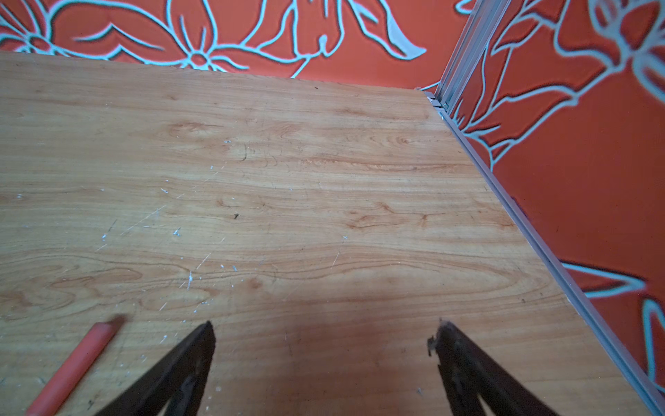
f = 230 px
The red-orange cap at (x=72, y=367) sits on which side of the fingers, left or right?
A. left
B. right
A
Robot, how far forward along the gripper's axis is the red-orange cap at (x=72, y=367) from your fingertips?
1.4 centimetres
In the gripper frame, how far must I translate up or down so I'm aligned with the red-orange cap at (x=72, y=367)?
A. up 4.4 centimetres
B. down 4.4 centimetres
B
